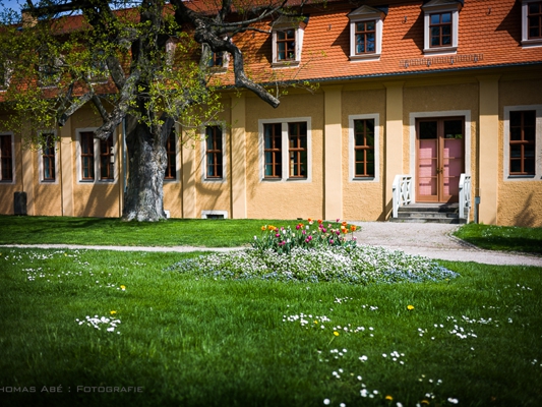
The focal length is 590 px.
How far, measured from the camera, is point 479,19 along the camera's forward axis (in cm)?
1876

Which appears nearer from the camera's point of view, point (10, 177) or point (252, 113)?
point (252, 113)

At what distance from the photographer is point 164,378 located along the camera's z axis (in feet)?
13.4

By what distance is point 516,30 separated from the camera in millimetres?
18214

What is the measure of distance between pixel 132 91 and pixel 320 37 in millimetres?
7548

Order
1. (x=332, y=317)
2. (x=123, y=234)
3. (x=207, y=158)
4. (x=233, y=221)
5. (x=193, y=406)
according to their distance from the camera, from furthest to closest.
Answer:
(x=207, y=158) → (x=233, y=221) → (x=123, y=234) → (x=332, y=317) → (x=193, y=406)

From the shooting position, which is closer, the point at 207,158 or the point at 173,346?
the point at 173,346

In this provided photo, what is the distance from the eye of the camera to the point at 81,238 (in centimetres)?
1395

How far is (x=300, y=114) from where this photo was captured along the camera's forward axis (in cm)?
2100

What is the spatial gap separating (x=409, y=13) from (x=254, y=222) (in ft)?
28.6

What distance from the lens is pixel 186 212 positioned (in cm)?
2266

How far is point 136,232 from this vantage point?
1516cm

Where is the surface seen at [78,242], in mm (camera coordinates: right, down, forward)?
(-4321, 880, 13212)

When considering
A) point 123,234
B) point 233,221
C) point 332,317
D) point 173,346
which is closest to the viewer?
point 173,346

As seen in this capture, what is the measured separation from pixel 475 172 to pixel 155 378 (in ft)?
54.3

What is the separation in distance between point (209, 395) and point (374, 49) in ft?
58.2

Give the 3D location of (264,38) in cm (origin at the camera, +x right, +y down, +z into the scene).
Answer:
(-23, -610, 2173)

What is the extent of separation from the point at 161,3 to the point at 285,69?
5.30 metres

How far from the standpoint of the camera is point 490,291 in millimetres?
7115

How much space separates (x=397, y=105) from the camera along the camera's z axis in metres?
19.6

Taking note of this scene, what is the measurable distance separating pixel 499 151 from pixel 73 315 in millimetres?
15924

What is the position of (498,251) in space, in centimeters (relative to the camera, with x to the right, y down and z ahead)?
(443, 94, 1147)

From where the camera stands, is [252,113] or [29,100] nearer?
[29,100]
